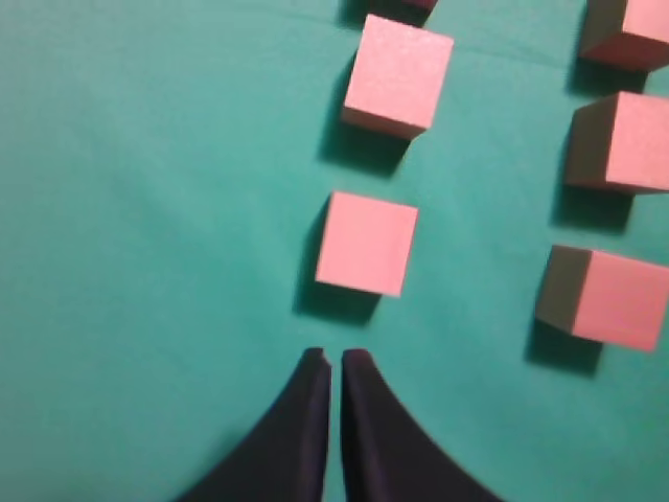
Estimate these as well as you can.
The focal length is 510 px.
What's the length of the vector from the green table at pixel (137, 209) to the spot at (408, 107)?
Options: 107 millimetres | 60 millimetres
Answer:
107 millimetres
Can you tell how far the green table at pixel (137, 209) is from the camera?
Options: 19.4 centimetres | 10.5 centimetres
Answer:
19.4 centimetres
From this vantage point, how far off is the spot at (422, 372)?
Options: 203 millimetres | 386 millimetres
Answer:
203 millimetres
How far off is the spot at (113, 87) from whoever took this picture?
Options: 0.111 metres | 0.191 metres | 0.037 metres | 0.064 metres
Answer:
0.191 metres
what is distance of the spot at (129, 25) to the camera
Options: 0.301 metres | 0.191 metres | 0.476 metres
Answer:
0.191 metres
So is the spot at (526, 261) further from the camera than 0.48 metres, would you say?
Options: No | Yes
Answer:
No
